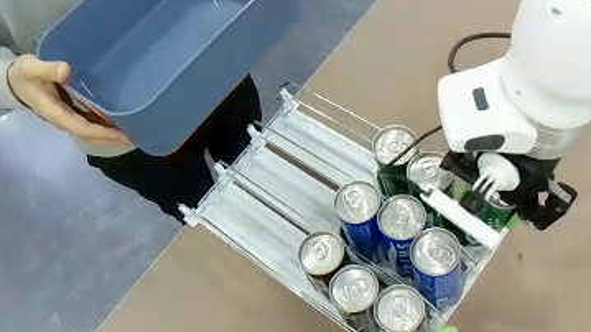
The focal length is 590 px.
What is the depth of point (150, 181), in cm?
104.3
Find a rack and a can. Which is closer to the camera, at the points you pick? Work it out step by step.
Rack: pixel (269, 199), depth: about 82.0 cm
Can: pixel (353, 286), depth: about 60.1 cm
Depths: 60.1 < 82.0
Answer: can
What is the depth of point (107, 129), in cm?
63.8
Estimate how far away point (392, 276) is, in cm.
66.9
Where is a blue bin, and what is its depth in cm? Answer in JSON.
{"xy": [170, 32], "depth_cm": 74.8}
